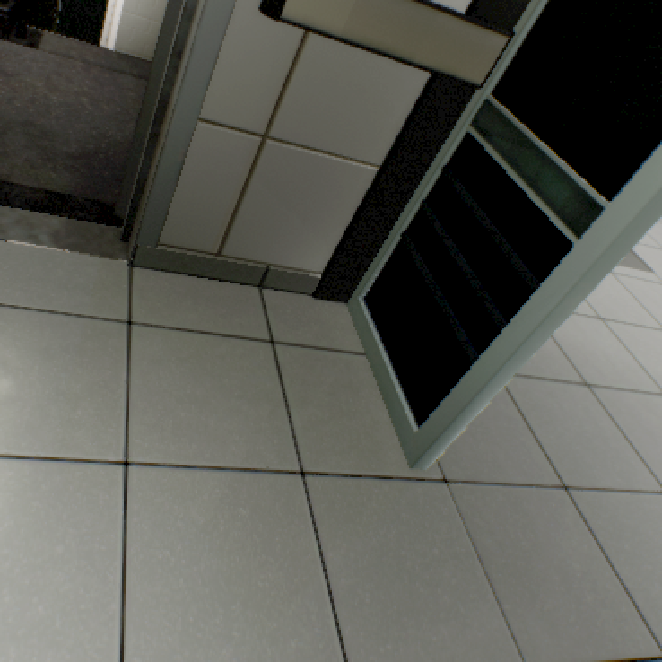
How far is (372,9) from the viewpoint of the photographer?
1.51m

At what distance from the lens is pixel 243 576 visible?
143 cm

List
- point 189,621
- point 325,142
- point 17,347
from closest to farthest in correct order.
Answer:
point 189,621 → point 17,347 → point 325,142

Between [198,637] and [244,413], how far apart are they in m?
0.62

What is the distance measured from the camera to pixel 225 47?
1517mm

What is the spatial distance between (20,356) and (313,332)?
1017 millimetres

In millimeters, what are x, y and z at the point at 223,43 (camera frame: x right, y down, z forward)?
(-307, -816, 1508)

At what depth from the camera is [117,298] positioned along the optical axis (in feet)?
6.04

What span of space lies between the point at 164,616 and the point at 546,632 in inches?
40.6

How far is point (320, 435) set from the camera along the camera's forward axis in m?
1.84

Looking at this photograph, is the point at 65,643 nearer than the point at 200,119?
Yes

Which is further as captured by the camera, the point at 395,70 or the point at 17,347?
the point at 395,70

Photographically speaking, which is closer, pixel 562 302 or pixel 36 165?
pixel 562 302

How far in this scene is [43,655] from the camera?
1.14 meters

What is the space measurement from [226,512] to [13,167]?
5.13 ft

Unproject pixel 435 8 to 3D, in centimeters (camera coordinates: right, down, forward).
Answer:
(29, -91, 155)

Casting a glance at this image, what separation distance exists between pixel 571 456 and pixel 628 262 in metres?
2.30

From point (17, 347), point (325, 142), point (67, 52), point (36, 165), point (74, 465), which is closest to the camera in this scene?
point (74, 465)

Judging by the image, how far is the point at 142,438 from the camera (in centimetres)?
154

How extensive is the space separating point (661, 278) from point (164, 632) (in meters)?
3.95

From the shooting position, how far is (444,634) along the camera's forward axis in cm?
158

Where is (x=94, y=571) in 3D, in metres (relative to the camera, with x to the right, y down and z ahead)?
(-0.52, 0.52, 1.28)

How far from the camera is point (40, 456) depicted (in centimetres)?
138
